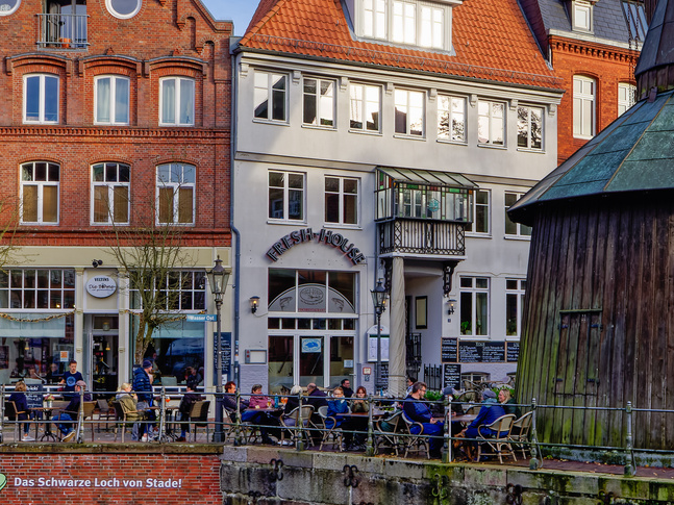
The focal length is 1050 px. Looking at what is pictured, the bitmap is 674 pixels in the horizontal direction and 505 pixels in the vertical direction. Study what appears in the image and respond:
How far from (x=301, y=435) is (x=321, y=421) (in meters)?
0.76

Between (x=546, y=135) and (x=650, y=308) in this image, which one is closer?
(x=650, y=308)

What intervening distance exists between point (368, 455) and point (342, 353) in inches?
537

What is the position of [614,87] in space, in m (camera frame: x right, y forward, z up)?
(9.36, 35.06, 5.55)

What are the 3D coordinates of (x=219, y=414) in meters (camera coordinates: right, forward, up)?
(-1.98, 18.04, -2.78)

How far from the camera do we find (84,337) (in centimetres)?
2793

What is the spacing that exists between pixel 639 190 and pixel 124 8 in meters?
17.4

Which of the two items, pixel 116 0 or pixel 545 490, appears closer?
pixel 545 490

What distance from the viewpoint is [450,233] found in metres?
29.7

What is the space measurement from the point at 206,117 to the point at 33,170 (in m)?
4.65

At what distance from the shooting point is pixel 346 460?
15703 mm

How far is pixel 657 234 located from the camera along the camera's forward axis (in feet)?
51.7

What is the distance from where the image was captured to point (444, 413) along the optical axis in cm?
1646

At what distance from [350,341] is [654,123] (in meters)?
14.0

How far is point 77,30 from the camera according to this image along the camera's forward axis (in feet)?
93.8

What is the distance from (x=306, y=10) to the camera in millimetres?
30093

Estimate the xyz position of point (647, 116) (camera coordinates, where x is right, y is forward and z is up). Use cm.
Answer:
(524, 1747, 230)

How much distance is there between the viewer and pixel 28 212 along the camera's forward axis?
28139 millimetres

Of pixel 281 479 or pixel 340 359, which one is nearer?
pixel 281 479

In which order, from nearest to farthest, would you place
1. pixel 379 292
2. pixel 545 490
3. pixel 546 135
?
pixel 545 490 → pixel 379 292 → pixel 546 135

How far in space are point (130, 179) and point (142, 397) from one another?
10.6 metres

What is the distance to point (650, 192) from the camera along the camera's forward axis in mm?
15685

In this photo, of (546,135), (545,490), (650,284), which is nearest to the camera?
(545,490)
